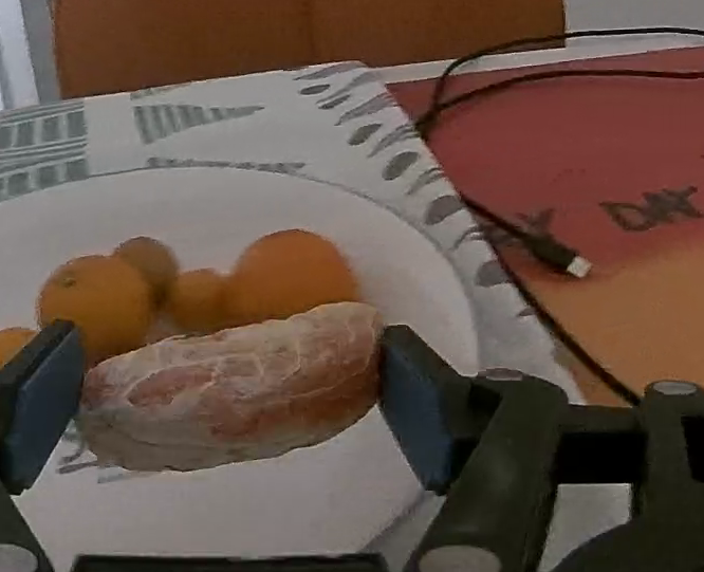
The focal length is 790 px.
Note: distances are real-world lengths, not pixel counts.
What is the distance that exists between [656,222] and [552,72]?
0.587 ft

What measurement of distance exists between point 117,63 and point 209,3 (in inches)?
4.13

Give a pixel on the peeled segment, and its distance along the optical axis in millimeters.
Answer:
(235, 387), 122 millimeters

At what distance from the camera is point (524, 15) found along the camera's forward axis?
26.92 inches

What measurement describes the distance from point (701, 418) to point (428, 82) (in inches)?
16.28

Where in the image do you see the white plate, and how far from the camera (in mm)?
(377, 498), 172 mm

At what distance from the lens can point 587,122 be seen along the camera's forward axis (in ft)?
1.373

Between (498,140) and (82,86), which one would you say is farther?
(82,86)

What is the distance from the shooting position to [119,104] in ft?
1.483

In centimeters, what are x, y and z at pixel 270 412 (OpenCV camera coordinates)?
(-1.2, 2.0, 12.2)

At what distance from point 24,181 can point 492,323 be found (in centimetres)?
24.2

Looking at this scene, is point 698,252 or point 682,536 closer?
point 682,536

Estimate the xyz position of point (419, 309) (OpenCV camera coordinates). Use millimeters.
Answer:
(19, 7, 229)

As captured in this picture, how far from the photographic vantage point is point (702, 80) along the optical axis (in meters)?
0.461

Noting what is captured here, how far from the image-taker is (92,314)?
23.3 centimetres

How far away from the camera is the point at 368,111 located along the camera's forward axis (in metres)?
0.400

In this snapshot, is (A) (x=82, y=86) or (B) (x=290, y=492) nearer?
(B) (x=290, y=492)

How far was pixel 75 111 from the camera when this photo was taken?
44.7 centimetres

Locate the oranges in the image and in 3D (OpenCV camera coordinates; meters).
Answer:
(103, 302), at (-0.076, 0.006, 0.235)

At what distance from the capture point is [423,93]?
45.9 centimetres
